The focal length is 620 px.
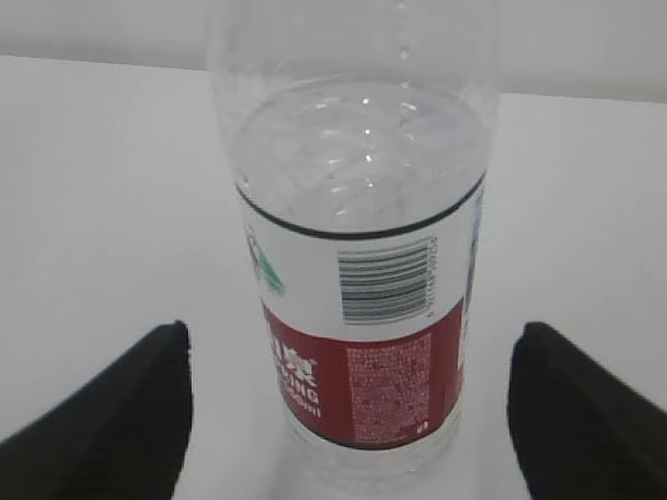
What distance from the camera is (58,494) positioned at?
0.071 m

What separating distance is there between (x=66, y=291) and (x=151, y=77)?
199 mm

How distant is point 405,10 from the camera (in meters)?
0.391

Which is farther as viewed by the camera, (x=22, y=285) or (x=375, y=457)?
(x=22, y=285)

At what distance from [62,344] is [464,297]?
0.619 feet

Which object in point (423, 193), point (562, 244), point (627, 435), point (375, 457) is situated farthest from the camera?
point (562, 244)

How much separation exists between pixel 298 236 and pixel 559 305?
0.171m

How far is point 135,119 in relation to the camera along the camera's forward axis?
399 millimetres

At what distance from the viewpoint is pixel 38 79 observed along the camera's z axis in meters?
0.444

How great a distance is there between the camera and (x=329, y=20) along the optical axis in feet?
1.341

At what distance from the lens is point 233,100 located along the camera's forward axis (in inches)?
16.12

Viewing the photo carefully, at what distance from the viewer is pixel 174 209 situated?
0.333 meters

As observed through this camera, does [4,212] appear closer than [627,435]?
No

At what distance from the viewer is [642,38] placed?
36.7cm

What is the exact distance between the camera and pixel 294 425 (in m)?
0.209

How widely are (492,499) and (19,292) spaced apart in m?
0.227

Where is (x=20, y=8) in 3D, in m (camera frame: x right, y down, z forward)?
(-0.232, -0.180, 0.462)

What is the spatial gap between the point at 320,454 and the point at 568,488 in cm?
12.3

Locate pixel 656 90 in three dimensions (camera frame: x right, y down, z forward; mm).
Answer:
(206, -102, 387)

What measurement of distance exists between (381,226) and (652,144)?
0.276 m

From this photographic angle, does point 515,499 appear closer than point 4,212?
Yes

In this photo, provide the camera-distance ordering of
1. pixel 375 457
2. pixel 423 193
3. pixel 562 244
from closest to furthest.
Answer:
pixel 423 193 → pixel 375 457 → pixel 562 244

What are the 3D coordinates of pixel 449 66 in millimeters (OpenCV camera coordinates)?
(78, -124, 410)
